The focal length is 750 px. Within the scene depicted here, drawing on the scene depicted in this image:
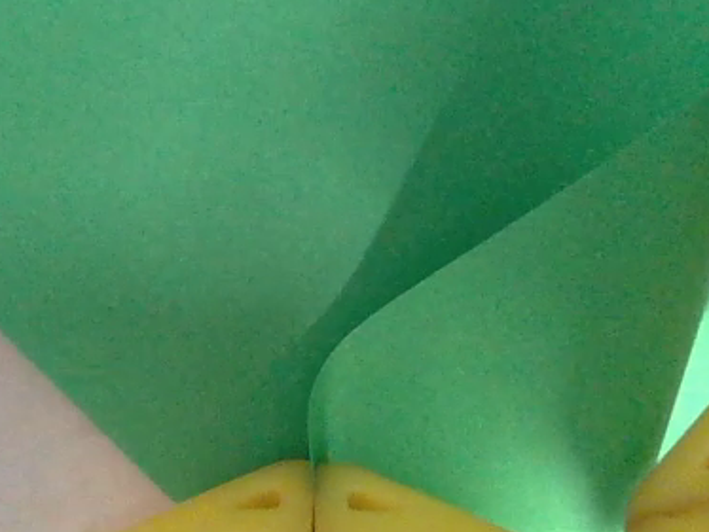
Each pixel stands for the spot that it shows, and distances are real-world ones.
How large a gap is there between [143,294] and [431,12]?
44 millimetres

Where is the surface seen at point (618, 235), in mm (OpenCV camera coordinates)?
(33, -4, 96)

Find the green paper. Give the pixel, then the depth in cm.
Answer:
(190, 55), 7.3 cm

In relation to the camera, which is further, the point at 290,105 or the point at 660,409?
the point at 660,409

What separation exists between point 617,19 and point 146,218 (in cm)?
6.0

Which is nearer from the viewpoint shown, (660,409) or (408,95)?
(408,95)

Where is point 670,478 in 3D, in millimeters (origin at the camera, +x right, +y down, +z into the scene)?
(32, 21, 78)

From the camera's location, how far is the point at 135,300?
7.9cm

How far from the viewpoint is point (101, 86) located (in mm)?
71

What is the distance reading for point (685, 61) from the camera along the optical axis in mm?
96

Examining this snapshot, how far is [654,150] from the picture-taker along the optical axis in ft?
0.315

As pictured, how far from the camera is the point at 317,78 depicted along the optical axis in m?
0.079

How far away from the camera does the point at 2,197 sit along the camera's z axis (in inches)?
2.79

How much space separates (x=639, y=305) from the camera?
0.099 metres

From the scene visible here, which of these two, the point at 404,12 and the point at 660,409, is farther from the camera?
the point at 660,409

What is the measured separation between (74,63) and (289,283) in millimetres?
33

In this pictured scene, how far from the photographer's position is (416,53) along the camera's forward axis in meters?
0.082

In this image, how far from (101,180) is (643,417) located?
0.077 m
